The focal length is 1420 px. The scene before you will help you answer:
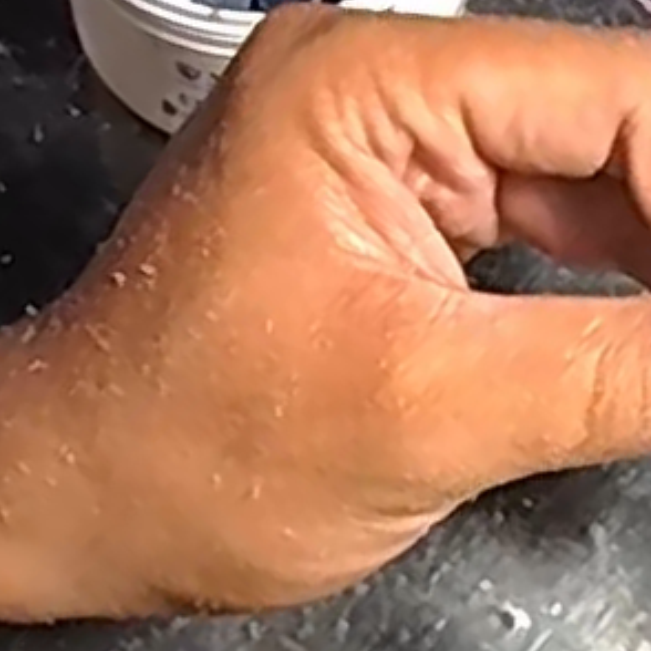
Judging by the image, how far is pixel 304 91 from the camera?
186mm

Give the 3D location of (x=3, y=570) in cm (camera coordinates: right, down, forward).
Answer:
(-4.7, 3.6, 21.0)

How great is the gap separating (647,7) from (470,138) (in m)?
0.164

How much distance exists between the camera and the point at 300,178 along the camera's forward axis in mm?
187

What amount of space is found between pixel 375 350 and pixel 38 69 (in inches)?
6.50

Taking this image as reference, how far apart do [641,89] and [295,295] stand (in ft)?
0.170

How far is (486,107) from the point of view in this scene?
183 mm

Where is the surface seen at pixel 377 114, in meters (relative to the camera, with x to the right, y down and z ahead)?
(0.007, -0.028, 0.185)

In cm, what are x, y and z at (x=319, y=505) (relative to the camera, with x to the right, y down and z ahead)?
(-0.1, 2.3, 18.7)

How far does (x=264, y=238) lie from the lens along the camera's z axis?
0.188 meters

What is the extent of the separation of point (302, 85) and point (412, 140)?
0.054 feet

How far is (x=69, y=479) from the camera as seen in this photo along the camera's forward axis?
0.659 ft

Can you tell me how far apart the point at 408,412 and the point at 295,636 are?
110 mm

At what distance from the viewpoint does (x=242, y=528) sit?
0.629 ft

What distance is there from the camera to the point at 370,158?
187mm

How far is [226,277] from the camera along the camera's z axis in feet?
0.618

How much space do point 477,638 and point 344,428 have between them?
0.110 metres

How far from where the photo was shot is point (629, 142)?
0.593 feet
